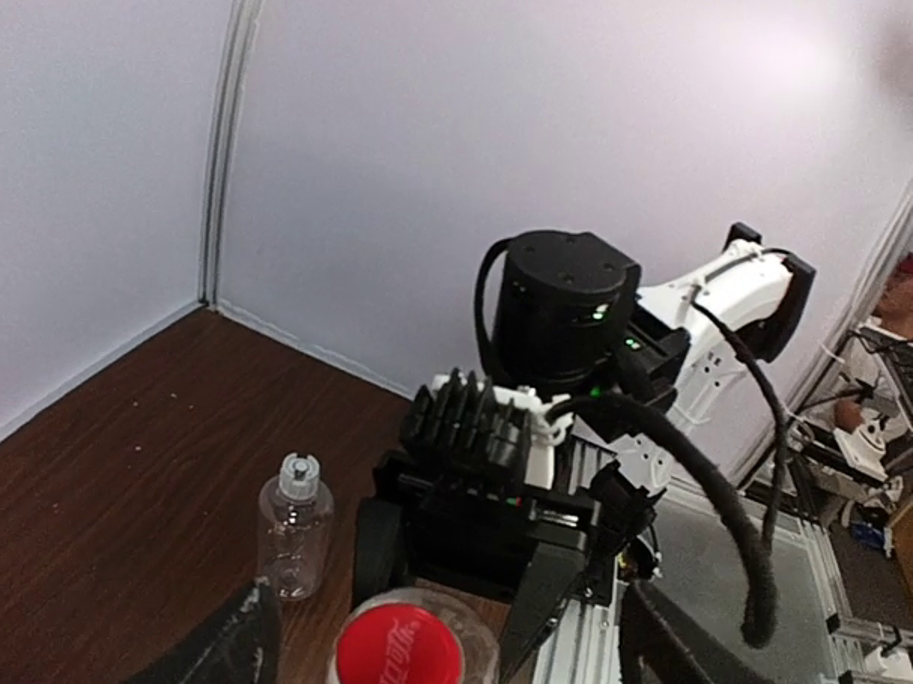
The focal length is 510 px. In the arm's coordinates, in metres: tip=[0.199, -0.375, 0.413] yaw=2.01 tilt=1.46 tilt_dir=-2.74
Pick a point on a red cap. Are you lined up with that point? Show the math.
Red cap: pixel (396, 650)
Where the gripper would land, going straight down: (430, 645)
Error right in the image ~ -0.008 m
Error up in the image ~ -0.001 m
Image right, in the arm's axes = (cos(yaw), sin(yaw)) = (cos(2.01), sin(2.01)) = (-0.425, 0.905)
Image up, in the arm's axes = (-sin(yaw), cos(yaw)) = (-0.905, -0.425)
Move = error right * image right + error up * image up = -0.008 * (-0.425, 0.905) + (-0.001) * (-0.905, -0.425) = (0.004, -0.007) m
Goal = tip + move = (0.199, -0.375) + (0.004, -0.007) = (0.203, -0.382) m
Length of the move = sqrt(0.004**2 + (-0.007)**2) = 0.008 m
Lined up (within 0.02 m)? 0.008 < 0.02, so yes
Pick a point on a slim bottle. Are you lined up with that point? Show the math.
Slim bottle: pixel (297, 505)
Where the gripper would land, going straight down: (430, 645)
Error right in the image ~ -0.065 m
Error up in the image ~ 0.221 m
Image right, in the arm's axes = (cos(yaw), sin(yaw)) = (cos(2.01), sin(2.01)) = (-0.425, 0.905)
Image up, in the arm's axes = (-sin(yaw), cos(yaw)) = (-0.905, -0.425)
Move = error right * image right + error up * image up = -0.065 * (-0.425, 0.905) + 0.221 * (-0.905, -0.425) = (-0.172, -0.153) m
Goal = tip + move = (0.199, -0.375) + (-0.172, -0.153) = (0.027, -0.528) m
Length of the move = sqrt((-0.172)**2 + (-0.153)**2) = 0.230 m
Lined up (within 0.02 m)? 0.230 >= 0.02, so no
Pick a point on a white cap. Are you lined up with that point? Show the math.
White cap: pixel (300, 468)
Where the gripper would land, going straight down: (430, 645)
Error right in the image ~ -0.068 m
Error up in the image ~ 0.232 m
Image right, in the arm's axes = (cos(yaw), sin(yaw)) = (cos(2.01), sin(2.01)) = (-0.425, 0.905)
Image up, in the arm's axes = (-sin(yaw), cos(yaw)) = (-0.905, -0.425)
Move = error right * image right + error up * image up = -0.068 * (-0.425, 0.905) + 0.232 * (-0.905, -0.425) = (-0.181, -0.160) m
Goal = tip + move = (0.199, -0.375) + (-0.181, -0.160) = (0.018, -0.535) m
Length of the move = sqrt((-0.181)**2 + (-0.160)**2) = 0.242 m
Lined up (within 0.02 m)? 0.242 >= 0.02, so no
